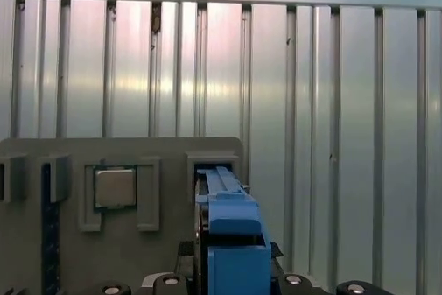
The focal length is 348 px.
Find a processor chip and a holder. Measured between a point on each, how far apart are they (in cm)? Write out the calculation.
Processor chip: at (115, 188), depth ~ 28.2 cm
Holder: at (31, 259), depth ~ 28.7 cm
Offset in the image plane ~ 9.4 cm
Depth offset = 28.7 - 28.2 = 0.5 cm
Straight-line distance = sqrt(offset in the image plane**2 + depth offset**2) = sqrt(9.4**2 + 0.5**2) = 9.4 cm
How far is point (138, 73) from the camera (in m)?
0.30
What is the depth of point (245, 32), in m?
0.31
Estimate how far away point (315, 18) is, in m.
0.31
